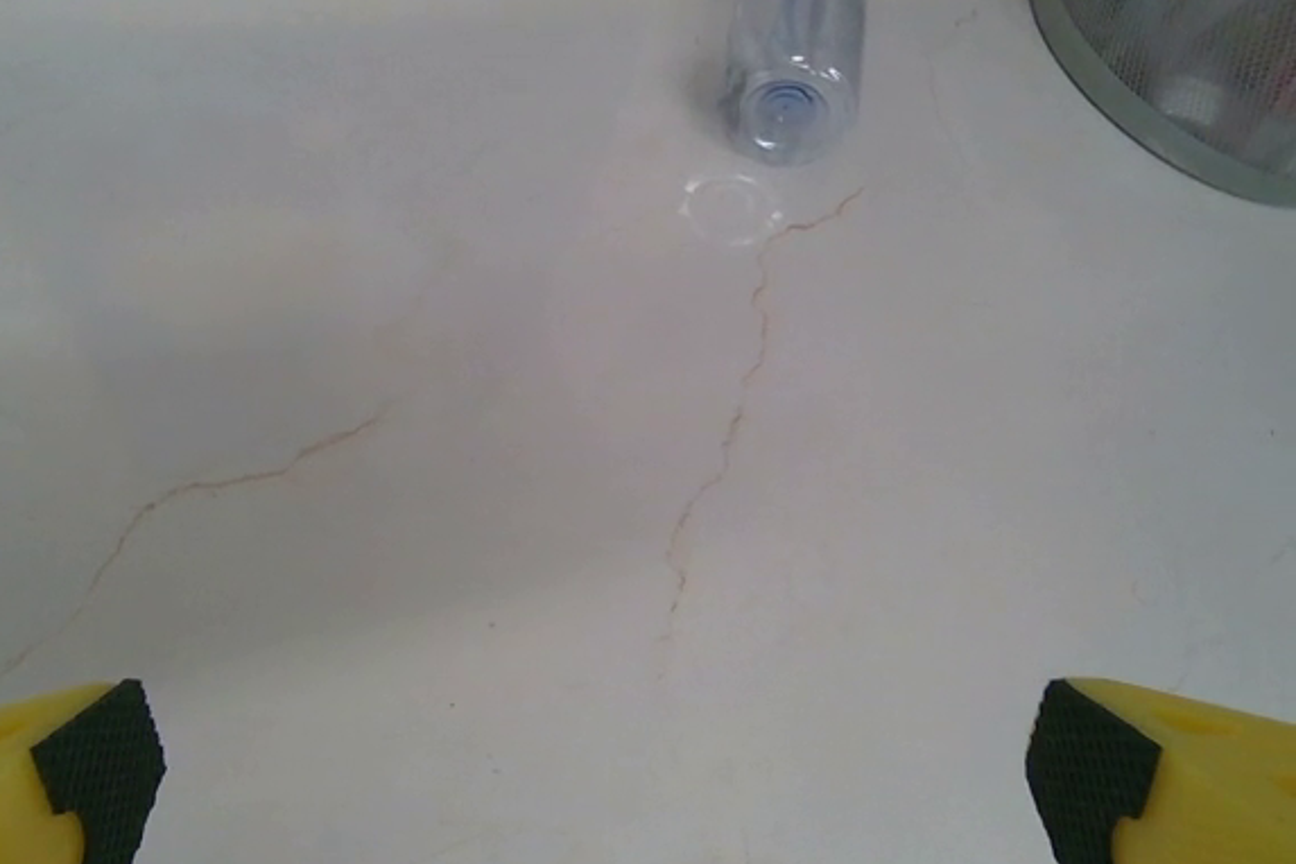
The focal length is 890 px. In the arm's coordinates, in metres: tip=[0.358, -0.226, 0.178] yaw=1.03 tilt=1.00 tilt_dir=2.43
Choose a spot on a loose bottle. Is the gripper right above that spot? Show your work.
Loose bottle: at (801, 12)
Where the gripper would land: (429, 838)
Gap right in the image ≈ 0.114 m
Gap up in the image ≈ 0.283 m
Image right, in the arm's axes = (cos(yaw), sin(yaw)) = (cos(1.03), sin(1.03)) = (0.515, 0.857)
Image up, in the arm's axes = (-sin(yaw), cos(yaw)) = (-0.857, 0.515)
Move = gap right · image right + gap up · image up = 0.114 · (0.515, 0.857) + 0.283 · (-0.857, 0.515) = (-0.184, 0.243) m
Goal = tip + move = (0.358, -0.226) + (-0.184, 0.243) = (0.174, 0.017) m
Distance to move = √((-0.184)² + 0.243²) = 0.305 m
Lined up (within 0.02 m)? 0.305 ≥ 0.02, so no
